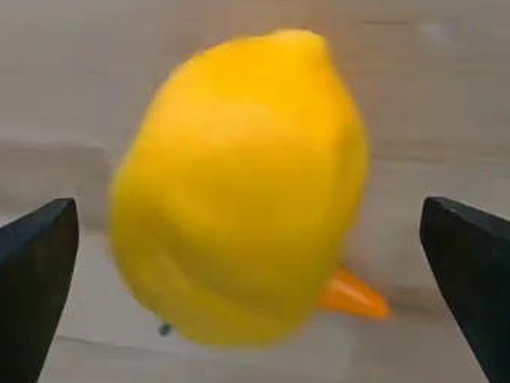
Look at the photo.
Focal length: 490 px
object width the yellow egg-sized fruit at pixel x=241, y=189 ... 4.8 cm
